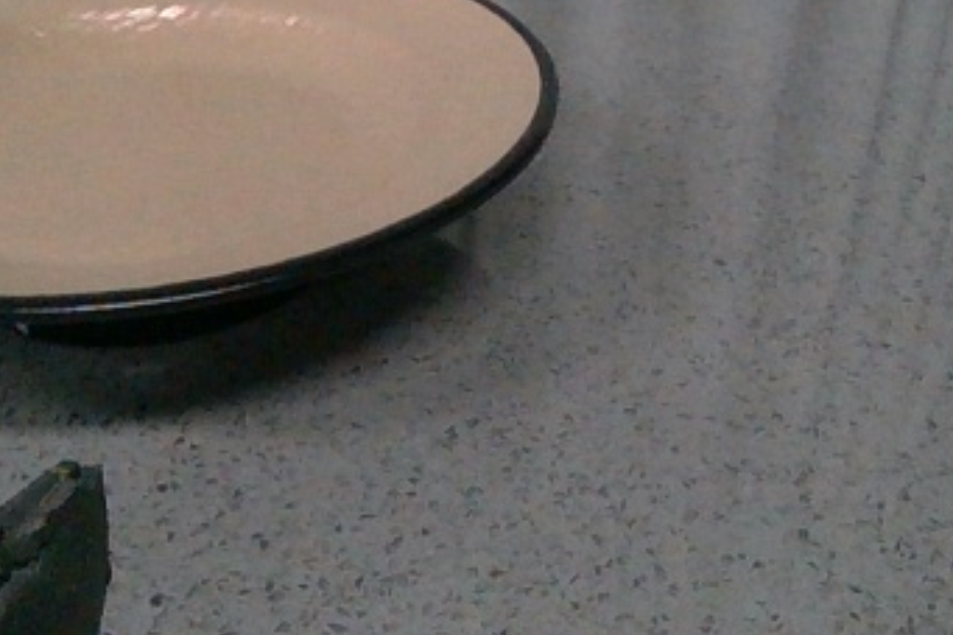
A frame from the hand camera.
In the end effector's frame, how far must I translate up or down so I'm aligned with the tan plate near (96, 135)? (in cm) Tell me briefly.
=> It's 6.2 cm down.
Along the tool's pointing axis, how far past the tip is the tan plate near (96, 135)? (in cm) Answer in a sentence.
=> The approach depth from the fingertips to the tan plate near (96, 135) is about 21.7 cm.
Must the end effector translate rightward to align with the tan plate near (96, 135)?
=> No
